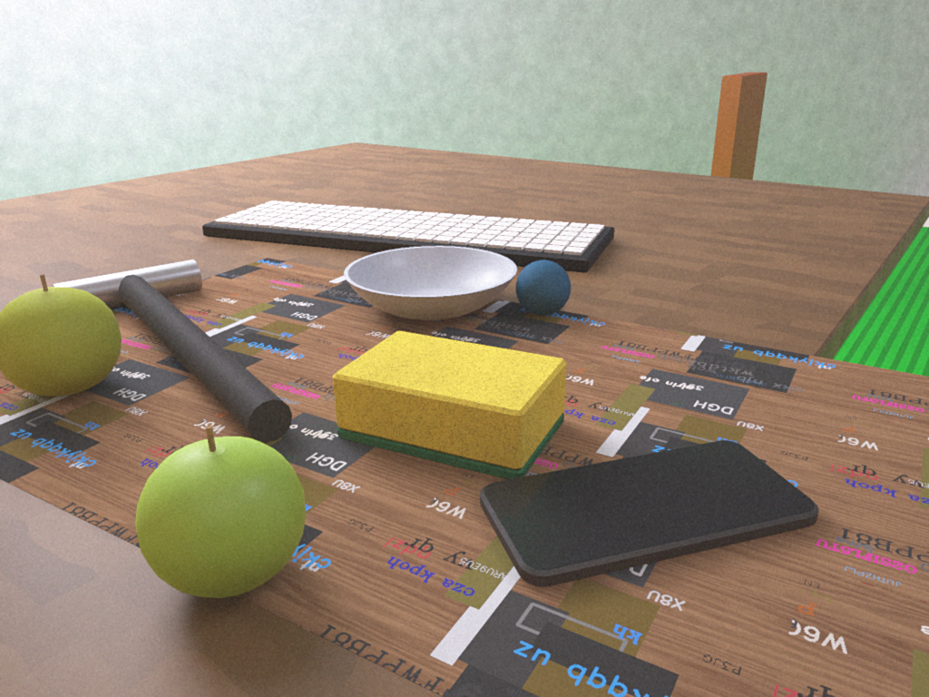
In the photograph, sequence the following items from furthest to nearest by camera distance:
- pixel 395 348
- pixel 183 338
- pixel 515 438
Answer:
pixel 183 338 → pixel 395 348 → pixel 515 438

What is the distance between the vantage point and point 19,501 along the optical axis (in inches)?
13.91

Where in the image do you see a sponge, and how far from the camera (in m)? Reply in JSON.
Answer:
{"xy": [453, 402], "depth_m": 0.361}

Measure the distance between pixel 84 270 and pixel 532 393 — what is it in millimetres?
534

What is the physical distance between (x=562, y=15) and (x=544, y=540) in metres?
3.168

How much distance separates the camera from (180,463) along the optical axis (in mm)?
275

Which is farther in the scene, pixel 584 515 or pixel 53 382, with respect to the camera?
pixel 53 382

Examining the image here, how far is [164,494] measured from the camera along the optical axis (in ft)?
0.874

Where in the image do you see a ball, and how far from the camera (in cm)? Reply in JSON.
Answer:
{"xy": [542, 288], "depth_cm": 55.0}

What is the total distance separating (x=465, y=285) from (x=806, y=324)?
0.880 ft

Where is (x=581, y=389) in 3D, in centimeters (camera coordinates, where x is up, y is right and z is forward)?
(-2.6, 7.3, 45.5)

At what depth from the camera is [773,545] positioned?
0.315m

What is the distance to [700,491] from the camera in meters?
0.338

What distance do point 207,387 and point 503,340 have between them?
20.5 cm

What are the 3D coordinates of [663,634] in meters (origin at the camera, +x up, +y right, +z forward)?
(-0.105, 0.073, 0.269)

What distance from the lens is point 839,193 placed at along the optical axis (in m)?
0.993

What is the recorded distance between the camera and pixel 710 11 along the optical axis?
335.3 centimetres

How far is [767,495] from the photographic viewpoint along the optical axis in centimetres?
33.4

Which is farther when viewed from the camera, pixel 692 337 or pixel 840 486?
pixel 692 337
